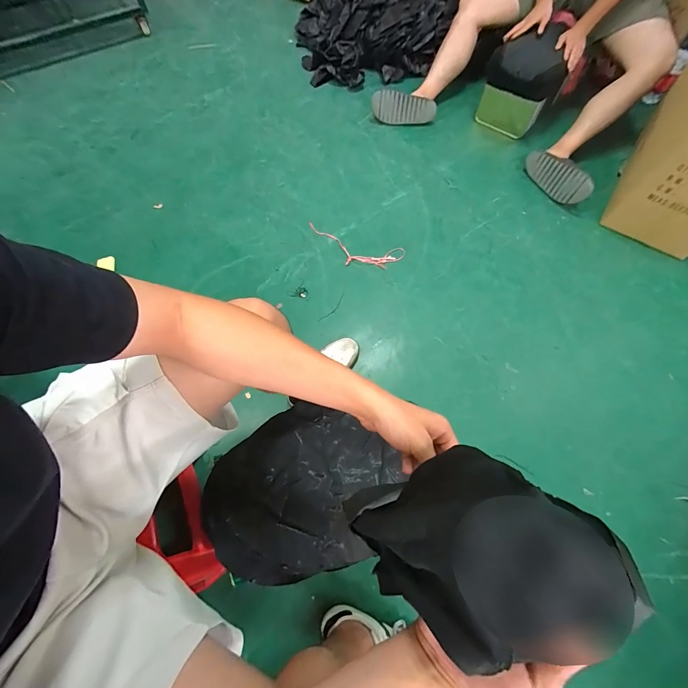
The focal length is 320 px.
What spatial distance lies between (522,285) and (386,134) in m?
0.911

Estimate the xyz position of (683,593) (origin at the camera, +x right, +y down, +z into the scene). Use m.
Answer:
(0.794, 0.585, 0.740)

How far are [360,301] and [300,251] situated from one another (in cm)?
29.6

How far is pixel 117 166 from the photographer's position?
54.50 inches

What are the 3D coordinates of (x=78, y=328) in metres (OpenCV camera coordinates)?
(-0.217, -0.013, 0.259)

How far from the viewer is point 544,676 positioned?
224 mm

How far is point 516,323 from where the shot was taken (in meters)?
1.023

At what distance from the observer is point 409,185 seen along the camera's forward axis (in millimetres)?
1255

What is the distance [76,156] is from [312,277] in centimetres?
127.5

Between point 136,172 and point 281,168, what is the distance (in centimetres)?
61.4

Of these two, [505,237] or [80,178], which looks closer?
[505,237]

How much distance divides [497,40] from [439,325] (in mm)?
1356

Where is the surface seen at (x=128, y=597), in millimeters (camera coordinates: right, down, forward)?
(-268, 314, 393)

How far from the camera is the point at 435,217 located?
3.845 feet

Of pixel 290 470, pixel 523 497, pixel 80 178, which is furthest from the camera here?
pixel 80 178

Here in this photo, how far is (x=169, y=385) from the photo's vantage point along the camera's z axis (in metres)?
0.417

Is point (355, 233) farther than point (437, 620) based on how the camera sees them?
Yes

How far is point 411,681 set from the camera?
25.6 centimetres

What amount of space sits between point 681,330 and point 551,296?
405mm

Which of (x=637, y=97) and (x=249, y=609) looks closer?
(x=249, y=609)

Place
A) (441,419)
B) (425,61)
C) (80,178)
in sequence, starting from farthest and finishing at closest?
(425,61) > (80,178) > (441,419)

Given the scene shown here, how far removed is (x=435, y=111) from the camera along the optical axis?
1.395 metres

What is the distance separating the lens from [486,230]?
1171 mm
